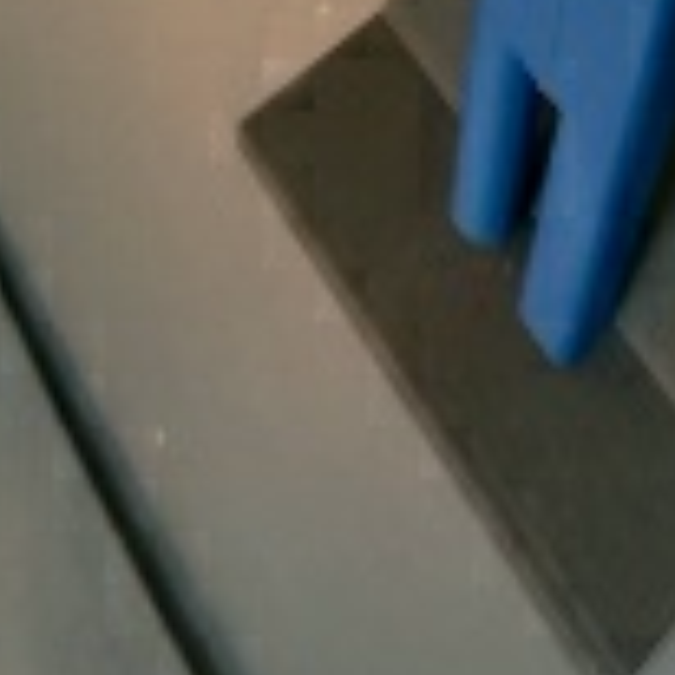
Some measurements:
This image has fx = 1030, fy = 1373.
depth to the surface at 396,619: 10.4 inches.
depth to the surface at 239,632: 11.9 inches.
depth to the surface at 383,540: 10.4 inches.
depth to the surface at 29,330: 13.9 inches.
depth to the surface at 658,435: 7.8 inches.
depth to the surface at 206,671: 12.3 inches.
